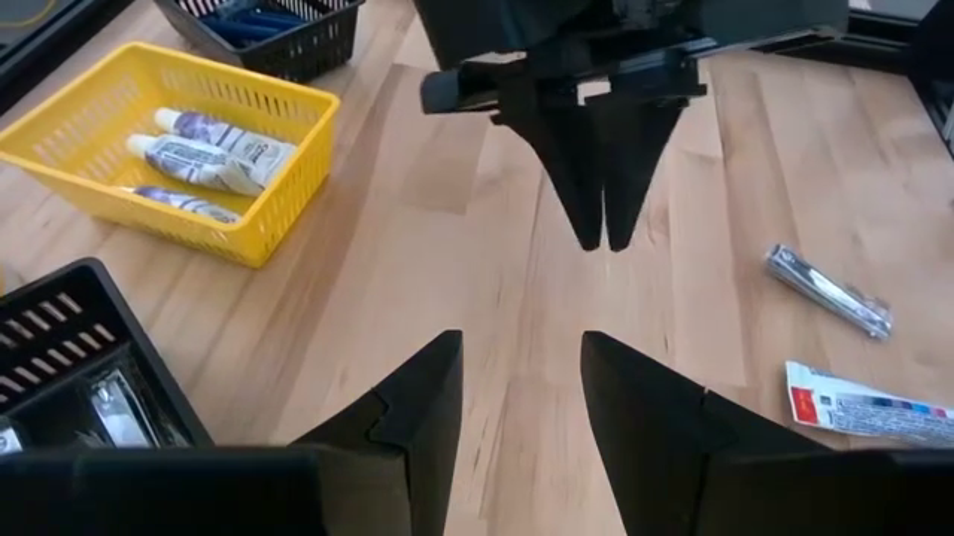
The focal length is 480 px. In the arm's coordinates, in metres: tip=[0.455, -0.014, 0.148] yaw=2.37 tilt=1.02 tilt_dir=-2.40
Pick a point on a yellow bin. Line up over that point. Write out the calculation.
Yellow bin: at (64, 142)
Spot straight below the gripper: (478, 507)
Offset right in the picture ≈ -0.246 m
Offset up in the picture ≈ 0.180 m
Picture right, in the arm's axes = (cos(yaw), sin(yaw)) = (cos(2.37), sin(2.37)) = (-0.717, 0.697)
Picture up, in the arm's axes = (-sin(yaw), cos(yaw)) = (-0.697, -0.717)
Move = offset right × picture right + offset up × picture up = -0.246 × (-0.717, 0.697) + 0.180 × (-0.697, -0.717) = (0.051, -0.301) m
Goal = tip + move = (0.455, -0.014) + (0.051, -0.301) = (0.506, -0.315) m
Length of the move = √(0.051² + (-0.301)²) = 0.305 m
Already lined up (within 0.02 m)? 0.305 ≥ 0.02, so no
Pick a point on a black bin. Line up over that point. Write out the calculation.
Black bin: at (309, 49)
Spot straight below the gripper: (478, 507)
Offset right in the picture ≈ -0.132 m
Offset up in the picture ≈ 0.300 m
Picture right, in the arm's axes = (cos(yaw), sin(yaw)) = (cos(2.37), sin(2.37)) = (-0.717, 0.697)
Picture up, in the arm's axes = (-sin(yaw), cos(yaw)) = (-0.697, -0.717)
Move = offset right × picture right + offset up × picture up = -0.132 × (-0.717, 0.697) + 0.300 × (-0.697, -0.717) = (-0.114, -0.307) m
Goal = tip + move = (0.455, -0.014) + (-0.114, -0.307) = (0.341, -0.321) m
Length of the move = √((-0.114)² + (-0.307)²) = 0.327 m
Already lined up (within 0.02 m)? 0.327 ≥ 0.02, so no
